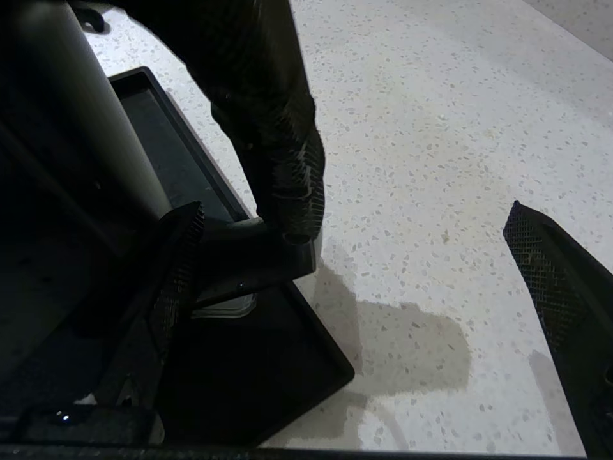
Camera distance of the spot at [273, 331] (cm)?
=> 19.5 centimetres
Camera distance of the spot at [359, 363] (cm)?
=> 20.4 centimetres
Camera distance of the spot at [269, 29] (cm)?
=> 7.1 centimetres
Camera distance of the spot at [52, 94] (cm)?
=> 8.7 centimetres
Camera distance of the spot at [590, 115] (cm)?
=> 30.4 centimetres
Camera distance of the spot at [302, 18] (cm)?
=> 35.2 centimetres
